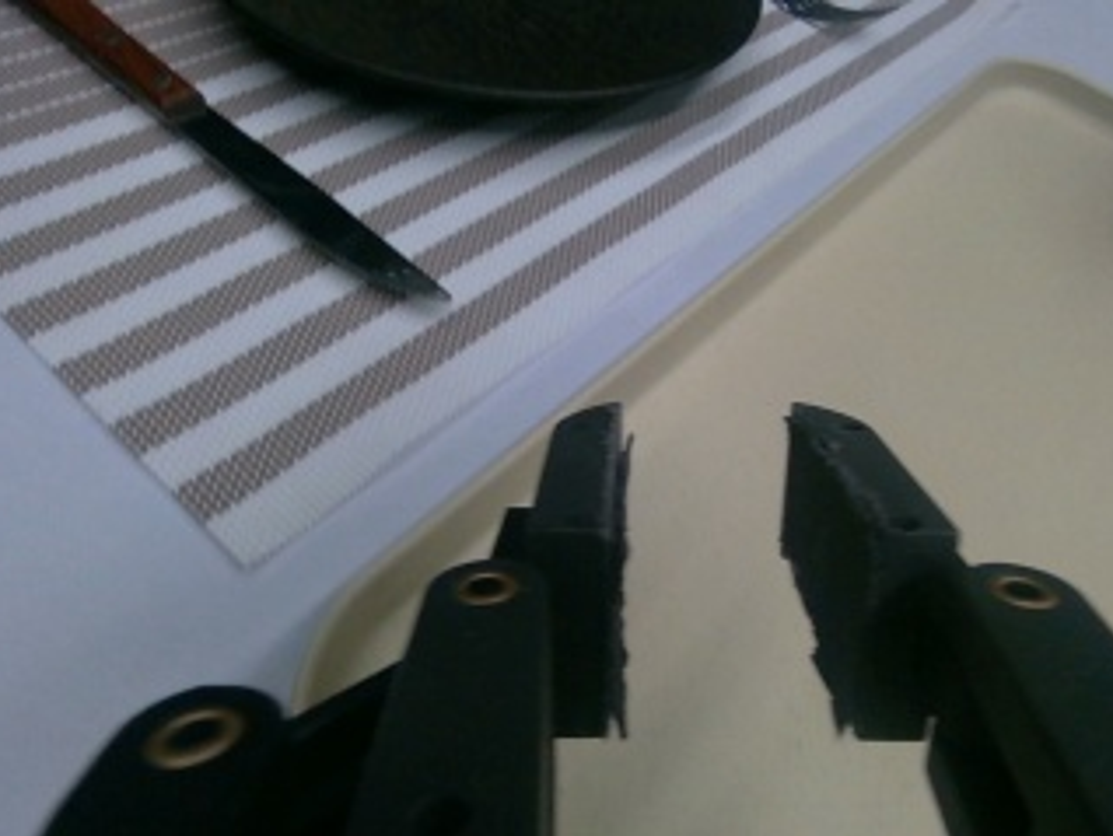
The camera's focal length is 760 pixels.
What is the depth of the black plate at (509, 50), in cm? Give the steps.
Real span ≈ 14.4 cm
Edges: (288, 52), (736, 52)
Apparent span = 736 - 288 = 448 px
Distance from the camera = focal length × real span / apparent span = 760 × 14.4 / 448 = 24.4 cm
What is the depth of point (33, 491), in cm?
15.5
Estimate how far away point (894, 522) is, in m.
0.077
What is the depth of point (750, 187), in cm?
25.8
